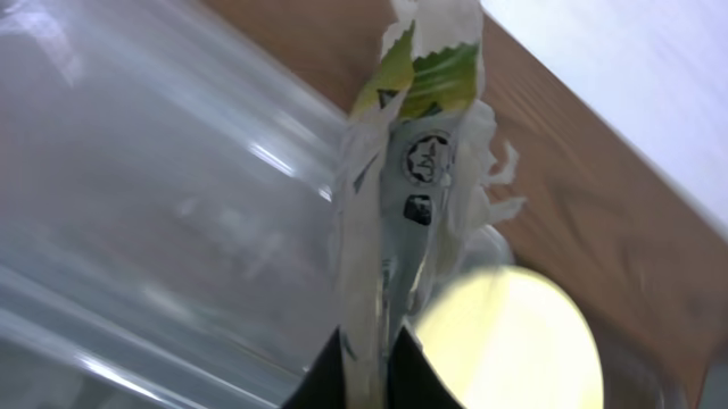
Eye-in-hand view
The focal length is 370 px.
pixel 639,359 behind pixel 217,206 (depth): 10.4 centimeters
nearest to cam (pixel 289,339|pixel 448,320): pixel 289,339
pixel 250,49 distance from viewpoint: 26.0 centimeters
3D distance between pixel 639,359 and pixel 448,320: 20.9 centimeters
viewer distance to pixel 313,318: 24.7 centimeters
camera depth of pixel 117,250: 21.6 centimeters
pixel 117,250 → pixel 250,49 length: 15.8 centimeters
